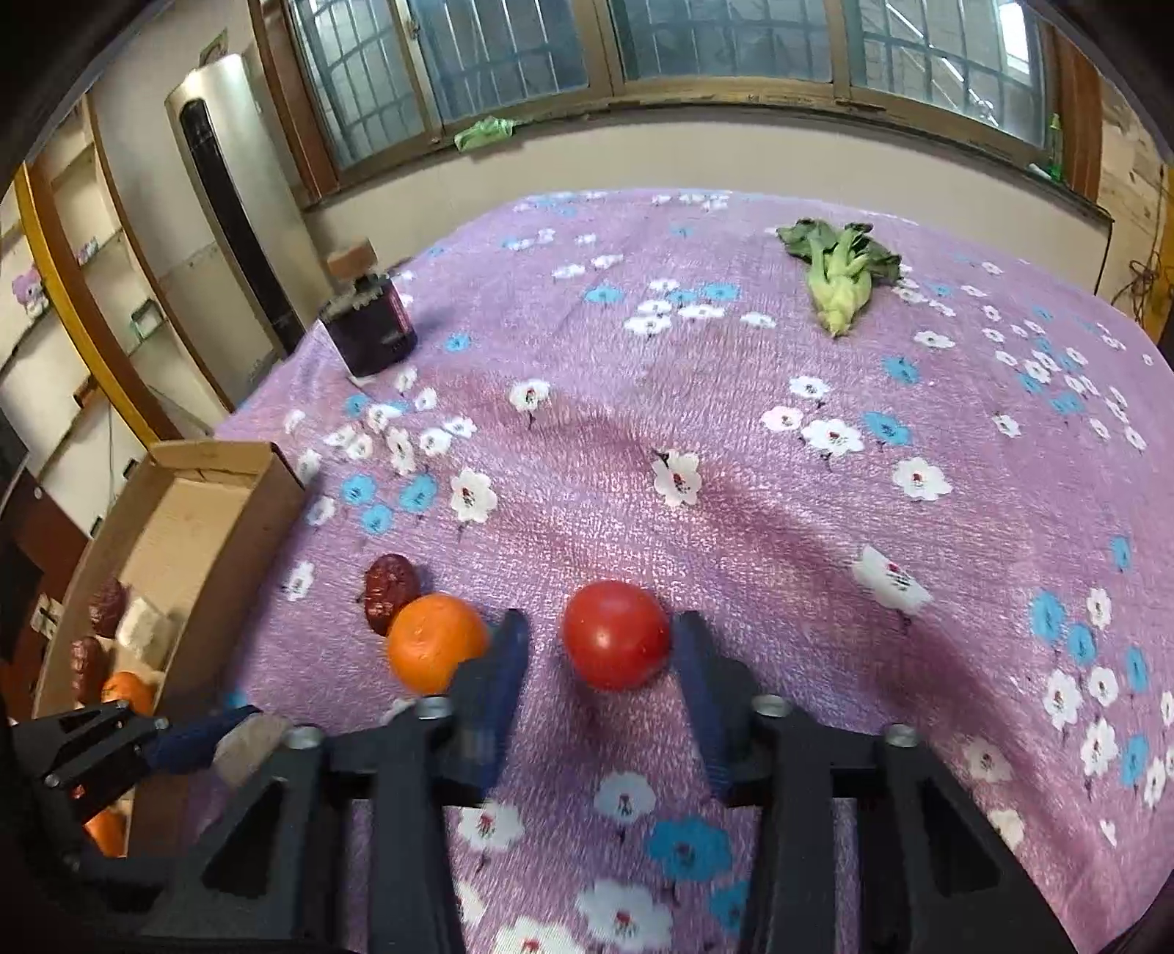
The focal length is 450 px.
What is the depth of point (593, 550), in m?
0.157
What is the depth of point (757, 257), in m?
0.298
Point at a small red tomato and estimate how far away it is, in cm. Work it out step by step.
Position in the image: (617, 635)
Endpoints: (615, 580), (615, 692)
Size in pixels = 692 - 580 = 112 px
Real size ≈ 3.1 cm
Distance = focal length × real size / size in pixels = 450 × 3.1 / 112 = 12.5 cm
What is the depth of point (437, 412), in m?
0.227
